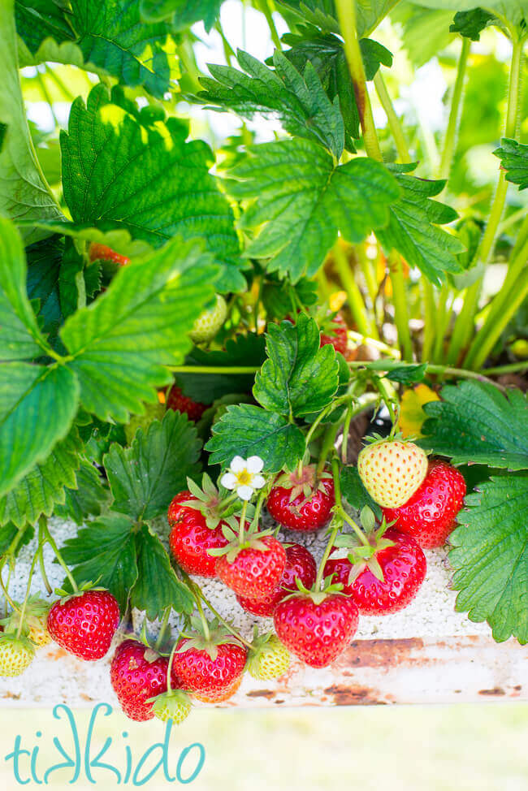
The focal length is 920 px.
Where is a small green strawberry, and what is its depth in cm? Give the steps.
Location: (391, 470)
Edges: (375, 500), (408, 442)
Apparent size = sqrt((408 - 375)^2 + (500 - 442)^2) = 67 px
True size ≈ 2.5 cm
Depth = focal length * true size / apparent size = 920 * 2.5 / 67 = 34.3 cm
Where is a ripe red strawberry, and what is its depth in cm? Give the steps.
Location: (392, 570)
Edges: (343, 590), (425, 560)
Apparent size = sqrt((425 - 343)^2 + (590 - 560)^2) = 87 px
True size ≈ 3.3 cm
Depth = focal length * true size / apparent size = 920 * 3.3 / 87 = 34.9 cm
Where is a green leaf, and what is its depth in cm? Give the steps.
Location: (145, 179)
Edges: (71, 117), (244, 279)
Apparent size = sqrt((244 - 71)^2 + (279 - 117)^2) = 237 px
True size ≈ 8.6 cm
Depth = focal length * true size / apparent size = 920 * 8.6 / 237 = 33.4 cm
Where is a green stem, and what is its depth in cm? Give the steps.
Location: (454, 113)
Edges: (443, 178), (467, 38)
Apparent size = sqrt((467 - 443)^2 + (178 - 38)^2) = 142 px
True size ≈ 6.9 cm
Depth = focal length * true size / apparent size = 920 * 6.9 / 142 = 44.7 cm
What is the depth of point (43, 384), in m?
0.29
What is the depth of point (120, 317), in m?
0.29
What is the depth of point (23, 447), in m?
0.28
